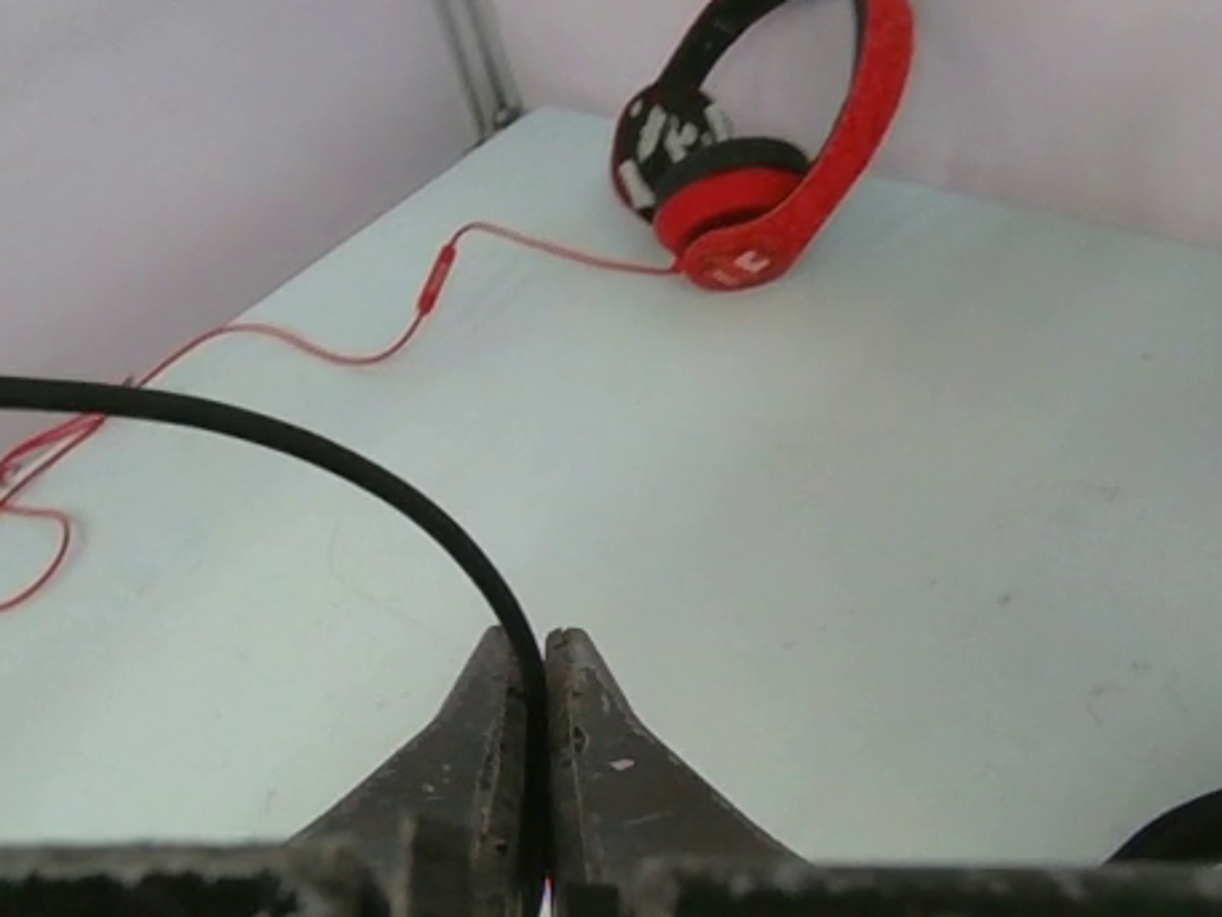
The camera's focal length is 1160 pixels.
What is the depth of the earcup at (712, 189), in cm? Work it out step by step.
Actual span ≈ 8.2 cm
Endpoints: (652, 220), (798, 147)
Span in the image = sqrt((798 - 652)^2 + (220 - 147)^2) = 163 px
Distance = focal length * actual span / span in the image = 1160 * 8.2 / 163 = 58.4 cm
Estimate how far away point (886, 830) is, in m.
0.399
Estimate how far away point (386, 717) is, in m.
0.491
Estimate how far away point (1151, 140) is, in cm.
56.0
